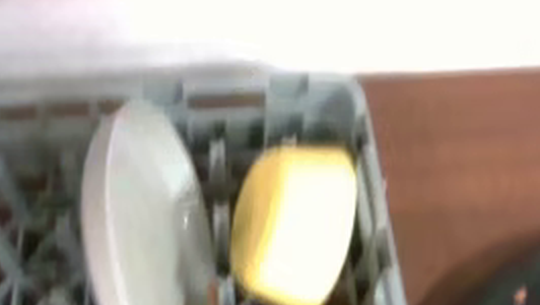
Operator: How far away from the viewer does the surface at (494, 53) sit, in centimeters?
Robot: Around 63.6 centimeters.
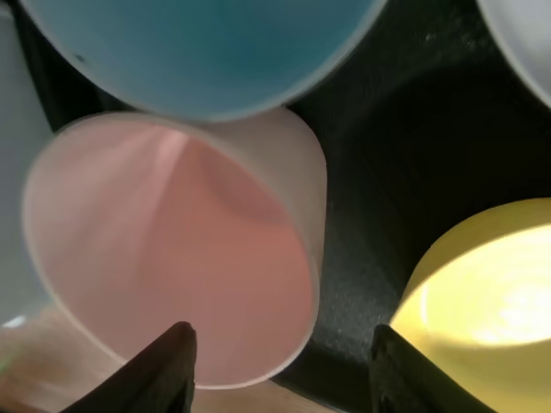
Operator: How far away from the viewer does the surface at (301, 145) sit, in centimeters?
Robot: Around 12.5 centimeters.
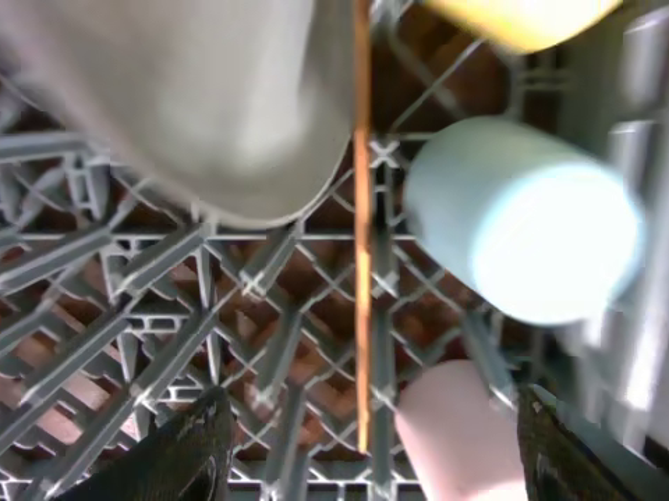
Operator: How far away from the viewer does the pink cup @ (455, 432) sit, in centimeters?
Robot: Around 22.3 centimeters.
